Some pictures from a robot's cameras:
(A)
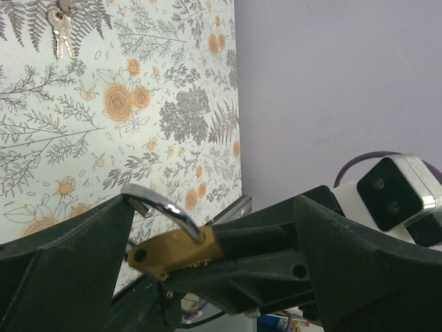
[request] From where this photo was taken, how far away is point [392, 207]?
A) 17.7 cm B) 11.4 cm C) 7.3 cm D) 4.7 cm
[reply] A
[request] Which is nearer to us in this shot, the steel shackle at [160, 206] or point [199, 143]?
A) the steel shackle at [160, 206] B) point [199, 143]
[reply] A
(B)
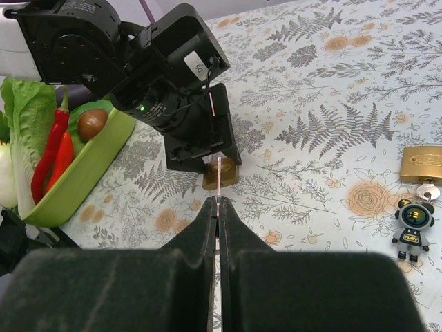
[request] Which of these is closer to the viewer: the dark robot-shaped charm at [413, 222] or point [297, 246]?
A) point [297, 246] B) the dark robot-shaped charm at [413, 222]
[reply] B
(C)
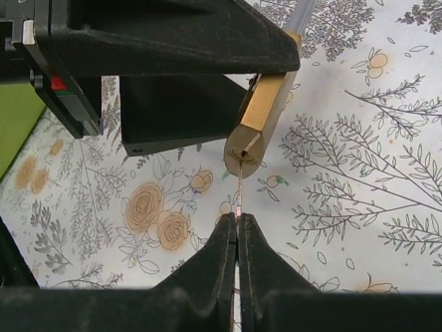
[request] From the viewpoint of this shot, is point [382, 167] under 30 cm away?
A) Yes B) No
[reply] A
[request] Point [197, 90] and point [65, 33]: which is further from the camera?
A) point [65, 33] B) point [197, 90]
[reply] B
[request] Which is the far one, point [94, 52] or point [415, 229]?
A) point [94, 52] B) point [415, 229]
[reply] B
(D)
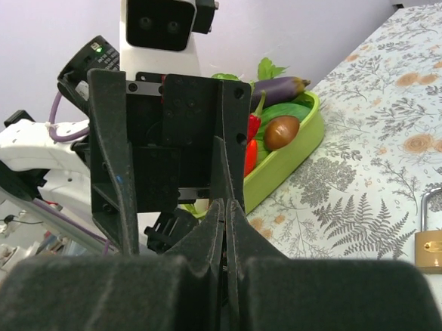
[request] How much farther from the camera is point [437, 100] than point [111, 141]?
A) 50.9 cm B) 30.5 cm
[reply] B
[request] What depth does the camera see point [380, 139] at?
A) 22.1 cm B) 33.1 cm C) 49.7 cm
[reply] C
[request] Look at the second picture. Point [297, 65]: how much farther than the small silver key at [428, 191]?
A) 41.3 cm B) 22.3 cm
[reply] B
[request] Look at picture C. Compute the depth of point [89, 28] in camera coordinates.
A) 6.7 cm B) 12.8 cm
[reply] B
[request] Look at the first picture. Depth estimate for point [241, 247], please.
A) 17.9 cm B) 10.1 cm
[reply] A
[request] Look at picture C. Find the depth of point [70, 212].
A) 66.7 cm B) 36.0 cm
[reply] B
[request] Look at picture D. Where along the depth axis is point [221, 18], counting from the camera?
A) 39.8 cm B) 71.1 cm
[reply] B
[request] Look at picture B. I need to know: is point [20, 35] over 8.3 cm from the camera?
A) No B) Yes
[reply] B
